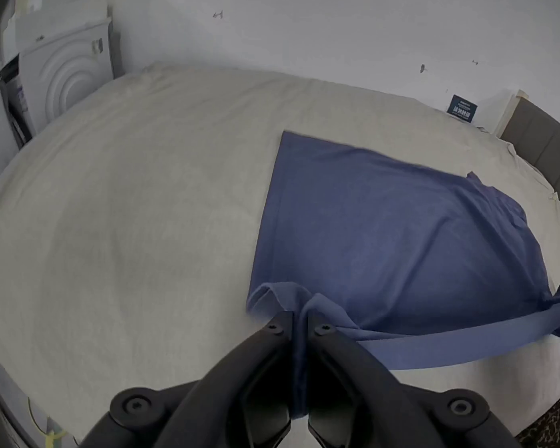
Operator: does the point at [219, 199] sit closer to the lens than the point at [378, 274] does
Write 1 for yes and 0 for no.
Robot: 0
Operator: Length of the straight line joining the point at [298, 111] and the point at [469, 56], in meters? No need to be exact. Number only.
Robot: 0.99
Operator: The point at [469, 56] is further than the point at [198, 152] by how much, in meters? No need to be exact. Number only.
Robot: 0.24
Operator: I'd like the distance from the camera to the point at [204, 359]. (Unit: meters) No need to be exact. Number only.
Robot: 0.18
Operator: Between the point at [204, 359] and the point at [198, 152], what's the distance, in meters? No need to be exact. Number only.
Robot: 0.32
